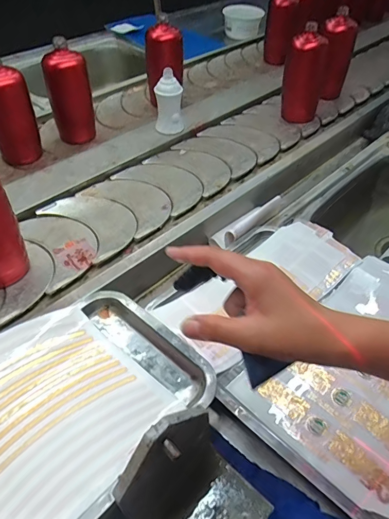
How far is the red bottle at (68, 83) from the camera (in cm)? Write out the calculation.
Opposite edges: (58, 35), (79, 144)
Physical span ~ 22.5 cm
Apparent span = sqrt((79 - 58)**2 + (144 - 35)**2) = 111 px
Focal length ~ 390 px
Depth = focal length * physical span / apparent span = 390 * 22.5 / 111 = 79.1 cm
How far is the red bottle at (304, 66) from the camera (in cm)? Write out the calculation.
Opposite edges: (311, 21), (294, 123)
Physical span ~ 23.0 cm
Apparent span = sqrt((311 - 294)**2 + (123 - 21)**2) = 103 px
Depth = focal length * physical span / apparent span = 390 * 23.0 / 103 = 87.1 cm
